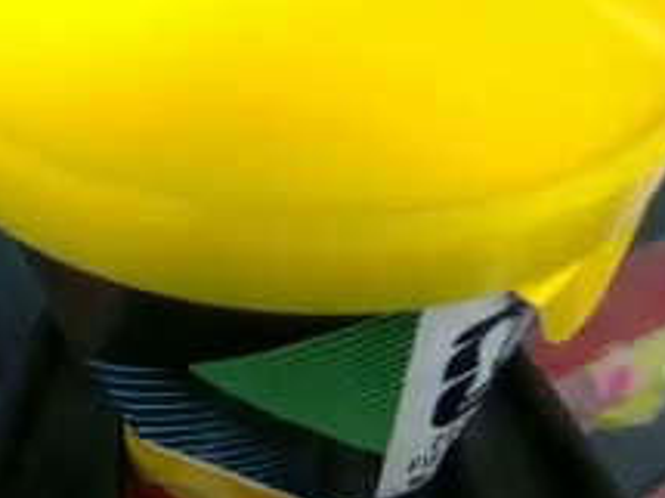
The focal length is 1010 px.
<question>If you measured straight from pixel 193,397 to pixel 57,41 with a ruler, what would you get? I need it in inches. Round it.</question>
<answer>roughly 1 inch</answer>
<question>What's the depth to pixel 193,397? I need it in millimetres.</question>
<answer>I'd estimate 77 millimetres.</answer>
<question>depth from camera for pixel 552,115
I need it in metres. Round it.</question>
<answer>It's 0.07 metres away.</answer>
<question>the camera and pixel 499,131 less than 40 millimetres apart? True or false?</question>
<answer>false</answer>
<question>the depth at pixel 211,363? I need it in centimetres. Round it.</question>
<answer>I'd say 7 centimetres.</answer>
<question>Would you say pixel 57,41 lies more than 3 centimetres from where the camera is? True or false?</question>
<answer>true</answer>
